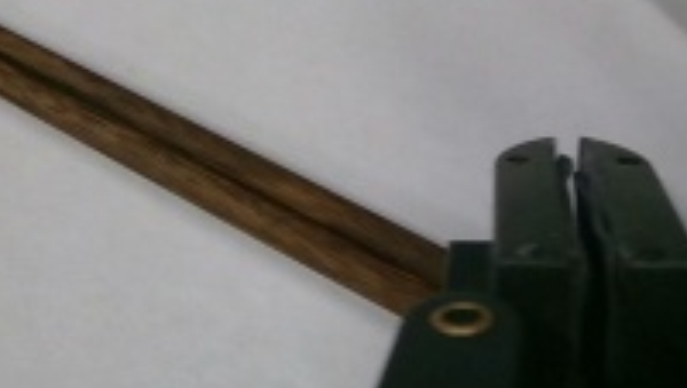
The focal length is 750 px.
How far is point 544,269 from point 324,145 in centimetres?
7.0

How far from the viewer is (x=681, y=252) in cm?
6.9

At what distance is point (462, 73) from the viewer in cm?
13.5

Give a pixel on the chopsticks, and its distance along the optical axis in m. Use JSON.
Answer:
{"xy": [108, 125], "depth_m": 0.144}

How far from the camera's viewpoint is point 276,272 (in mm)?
129

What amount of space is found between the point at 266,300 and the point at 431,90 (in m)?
0.05

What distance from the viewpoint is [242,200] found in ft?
0.44

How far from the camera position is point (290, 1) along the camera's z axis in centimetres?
14.8

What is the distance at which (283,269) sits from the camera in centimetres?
13.0

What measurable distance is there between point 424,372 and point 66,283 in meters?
0.09

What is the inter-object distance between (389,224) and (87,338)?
2.03 inches

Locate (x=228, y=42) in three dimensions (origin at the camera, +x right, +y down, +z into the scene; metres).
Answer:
(-0.021, -0.029, 0.147)

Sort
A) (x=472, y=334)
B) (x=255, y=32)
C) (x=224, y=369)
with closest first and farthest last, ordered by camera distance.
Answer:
(x=472, y=334) → (x=224, y=369) → (x=255, y=32)

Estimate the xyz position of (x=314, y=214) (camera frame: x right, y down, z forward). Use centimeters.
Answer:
(-0.4, 0.3, 13.1)

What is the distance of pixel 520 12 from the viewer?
0.452 ft

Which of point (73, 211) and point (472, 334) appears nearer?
point (472, 334)

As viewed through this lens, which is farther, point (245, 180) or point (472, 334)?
point (245, 180)

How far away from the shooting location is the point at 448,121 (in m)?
0.13
